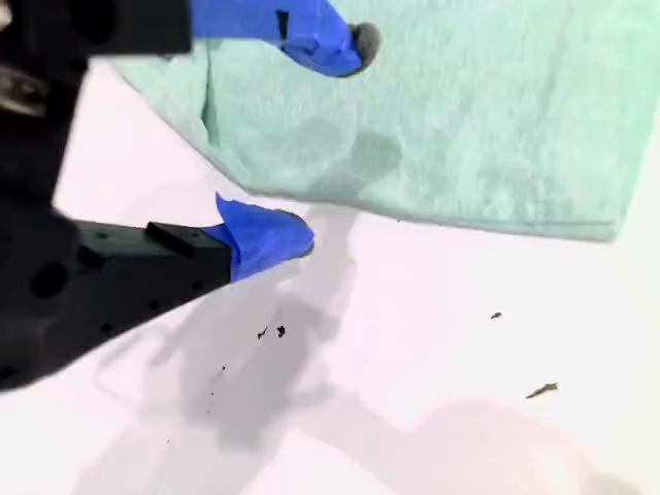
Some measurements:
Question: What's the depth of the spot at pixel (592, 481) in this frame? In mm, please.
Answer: Roughly 119 mm

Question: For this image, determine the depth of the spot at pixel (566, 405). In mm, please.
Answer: Roughly 126 mm

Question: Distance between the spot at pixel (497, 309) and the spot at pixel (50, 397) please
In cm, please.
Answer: Roughly 17.6 cm

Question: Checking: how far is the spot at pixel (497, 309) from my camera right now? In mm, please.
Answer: Roughly 138 mm

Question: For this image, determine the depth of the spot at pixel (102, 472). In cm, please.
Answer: Roughly 16.4 cm

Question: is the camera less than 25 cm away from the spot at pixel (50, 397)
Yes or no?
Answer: Yes

